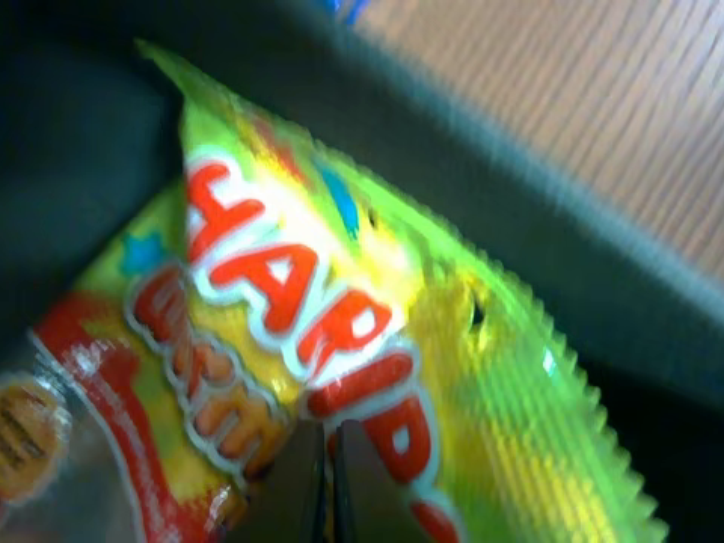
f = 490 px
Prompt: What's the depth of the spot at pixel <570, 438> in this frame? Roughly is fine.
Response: Seen from the camera, the spot at pixel <570, 438> lies at a depth of 75 mm.

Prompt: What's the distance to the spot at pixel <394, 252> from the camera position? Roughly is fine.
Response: The spot at pixel <394, 252> lies at roughly 93 mm from the camera.

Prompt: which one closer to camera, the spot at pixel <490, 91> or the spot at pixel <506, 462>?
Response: From the camera's viewpoint, the closer of the spot at pixel <490, 91> and the spot at pixel <506, 462> is the spot at pixel <506, 462>.

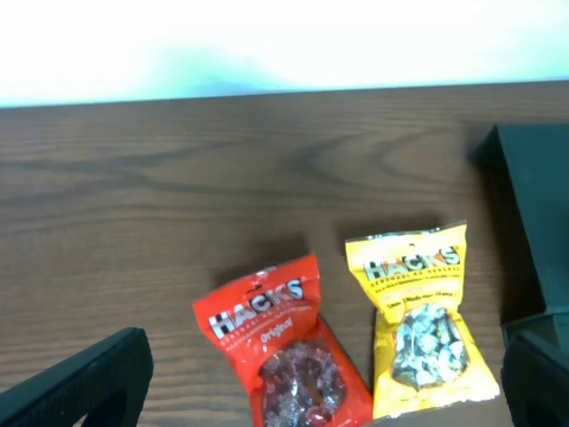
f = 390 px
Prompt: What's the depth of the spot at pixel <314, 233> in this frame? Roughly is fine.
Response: Seen from the camera, the spot at pixel <314, 233> lies at a depth of 406 mm.

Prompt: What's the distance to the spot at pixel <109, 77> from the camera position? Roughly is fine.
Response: The spot at pixel <109, 77> lies at roughly 466 mm from the camera.

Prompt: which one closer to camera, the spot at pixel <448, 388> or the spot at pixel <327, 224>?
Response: From the camera's viewpoint, the closer of the spot at pixel <448, 388> and the spot at pixel <327, 224> is the spot at pixel <448, 388>.

